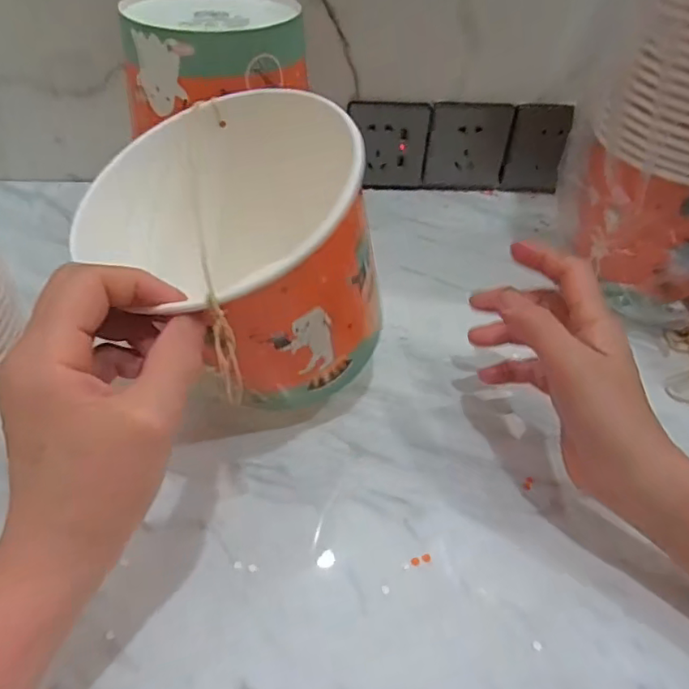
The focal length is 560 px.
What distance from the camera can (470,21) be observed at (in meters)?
0.519

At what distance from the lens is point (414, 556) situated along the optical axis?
0.325 m

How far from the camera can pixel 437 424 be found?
0.396 m

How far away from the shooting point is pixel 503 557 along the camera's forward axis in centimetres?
32.7

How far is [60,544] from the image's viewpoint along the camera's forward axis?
21.3cm

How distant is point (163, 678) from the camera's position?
27.7cm

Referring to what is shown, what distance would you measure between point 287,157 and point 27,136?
339 millimetres

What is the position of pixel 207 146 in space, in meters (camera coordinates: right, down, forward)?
(-0.088, -0.127, 0.362)

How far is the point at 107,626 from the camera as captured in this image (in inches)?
11.62

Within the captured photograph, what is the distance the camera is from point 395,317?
47.2 centimetres

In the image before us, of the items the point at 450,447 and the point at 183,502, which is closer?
the point at 183,502

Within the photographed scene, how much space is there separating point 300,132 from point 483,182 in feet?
1.025

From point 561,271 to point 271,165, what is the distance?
20.1 cm

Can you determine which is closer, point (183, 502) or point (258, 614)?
point (258, 614)

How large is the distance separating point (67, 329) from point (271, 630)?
18.5 cm

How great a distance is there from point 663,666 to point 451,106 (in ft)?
1.633

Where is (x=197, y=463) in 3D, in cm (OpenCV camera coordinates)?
(-9.5, 7.6, 36.3)

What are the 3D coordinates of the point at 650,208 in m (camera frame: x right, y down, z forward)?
(0.227, -0.101, 0.418)

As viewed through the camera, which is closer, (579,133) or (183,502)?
(183,502)

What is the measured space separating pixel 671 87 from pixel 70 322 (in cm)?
38.1

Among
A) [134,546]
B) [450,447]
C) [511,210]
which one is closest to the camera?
[134,546]

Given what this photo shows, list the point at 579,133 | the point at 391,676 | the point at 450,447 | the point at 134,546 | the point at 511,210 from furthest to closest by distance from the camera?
the point at 511,210, the point at 579,133, the point at 450,447, the point at 134,546, the point at 391,676

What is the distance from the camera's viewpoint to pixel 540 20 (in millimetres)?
509
